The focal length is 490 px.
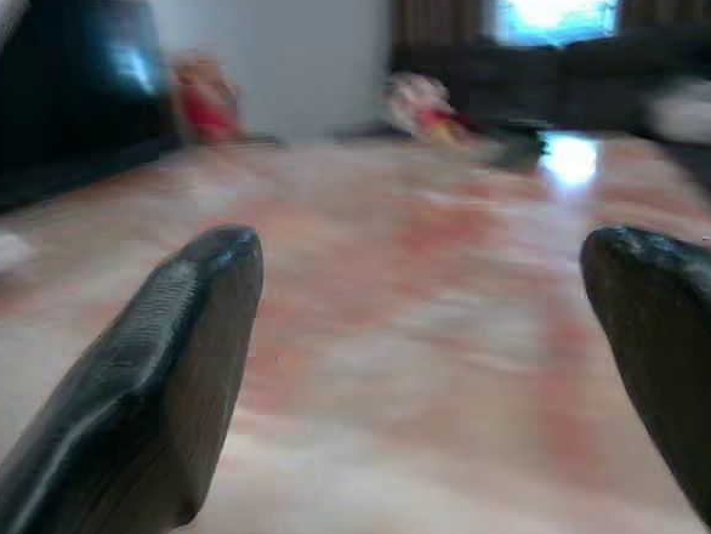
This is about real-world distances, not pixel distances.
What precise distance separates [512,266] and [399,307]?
10.2 cm

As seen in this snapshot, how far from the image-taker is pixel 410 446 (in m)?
0.234

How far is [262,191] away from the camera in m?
0.771

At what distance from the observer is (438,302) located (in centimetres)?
35.3

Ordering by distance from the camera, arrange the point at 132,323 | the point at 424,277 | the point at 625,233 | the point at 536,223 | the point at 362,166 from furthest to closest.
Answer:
the point at 362,166, the point at 536,223, the point at 424,277, the point at 625,233, the point at 132,323

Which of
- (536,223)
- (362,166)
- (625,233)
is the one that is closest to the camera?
(625,233)

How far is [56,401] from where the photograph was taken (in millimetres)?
58

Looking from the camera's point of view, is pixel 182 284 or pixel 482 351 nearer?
pixel 182 284

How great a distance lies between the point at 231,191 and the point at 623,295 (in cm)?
76.3

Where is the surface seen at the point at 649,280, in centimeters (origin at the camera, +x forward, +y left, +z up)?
(7.8, -4.7, -0.2)

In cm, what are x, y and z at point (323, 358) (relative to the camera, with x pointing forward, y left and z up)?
(31.1, 2.0, -5.7)

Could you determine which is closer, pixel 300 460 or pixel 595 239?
pixel 595 239

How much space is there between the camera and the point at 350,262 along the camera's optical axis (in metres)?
0.444

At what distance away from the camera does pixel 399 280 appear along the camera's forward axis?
39.4 centimetres

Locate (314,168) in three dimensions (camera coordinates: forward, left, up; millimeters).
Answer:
(860, 71, 173)

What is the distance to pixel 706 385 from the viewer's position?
0.067m

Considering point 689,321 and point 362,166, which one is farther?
point 362,166

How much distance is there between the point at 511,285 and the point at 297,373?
16.7 cm

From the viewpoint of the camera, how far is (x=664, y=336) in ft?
0.247

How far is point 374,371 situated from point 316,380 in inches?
1.36

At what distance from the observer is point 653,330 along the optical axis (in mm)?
78

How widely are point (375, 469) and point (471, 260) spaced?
228mm

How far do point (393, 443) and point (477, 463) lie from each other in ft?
0.130
